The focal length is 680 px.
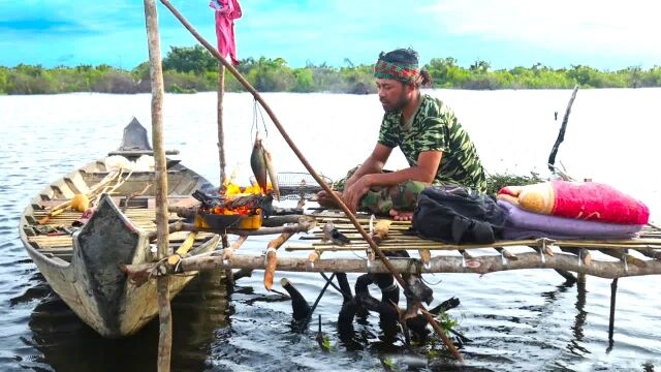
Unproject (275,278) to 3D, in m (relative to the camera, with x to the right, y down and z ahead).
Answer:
(-0.75, 1.26, 9.26)

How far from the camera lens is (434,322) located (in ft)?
17.0

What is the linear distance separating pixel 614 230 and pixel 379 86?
2.10 meters

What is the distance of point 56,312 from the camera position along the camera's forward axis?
7598 millimetres

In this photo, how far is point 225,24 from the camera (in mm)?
7840

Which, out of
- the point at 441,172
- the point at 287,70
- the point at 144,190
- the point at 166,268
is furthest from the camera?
the point at 287,70

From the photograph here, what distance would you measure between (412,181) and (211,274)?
169 inches

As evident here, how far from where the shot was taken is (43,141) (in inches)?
1070

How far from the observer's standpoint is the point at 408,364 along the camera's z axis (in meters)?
6.27

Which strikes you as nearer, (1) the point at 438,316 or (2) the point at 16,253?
(1) the point at 438,316

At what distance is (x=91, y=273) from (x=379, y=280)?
254 centimetres

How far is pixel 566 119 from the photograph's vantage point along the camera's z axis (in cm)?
1078

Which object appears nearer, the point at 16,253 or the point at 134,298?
the point at 134,298

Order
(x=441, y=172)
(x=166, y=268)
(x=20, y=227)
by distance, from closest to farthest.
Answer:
(x=166, y=268) < (x=441, y=172) < (x=20, y=227)

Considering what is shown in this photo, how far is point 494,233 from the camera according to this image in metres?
4.94

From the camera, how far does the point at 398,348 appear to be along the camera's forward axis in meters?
6.64

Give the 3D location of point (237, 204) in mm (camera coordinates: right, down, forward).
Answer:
(-725, 140, 5258)

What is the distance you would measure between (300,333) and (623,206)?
11.6 feet

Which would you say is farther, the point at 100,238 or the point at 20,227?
the point at 20,227

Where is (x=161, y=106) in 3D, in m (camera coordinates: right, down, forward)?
(-1.25, -0.59, 5.02)

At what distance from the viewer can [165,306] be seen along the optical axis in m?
5.08

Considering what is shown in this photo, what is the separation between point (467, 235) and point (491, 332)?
2.83 meters

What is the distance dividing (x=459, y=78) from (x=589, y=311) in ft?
172
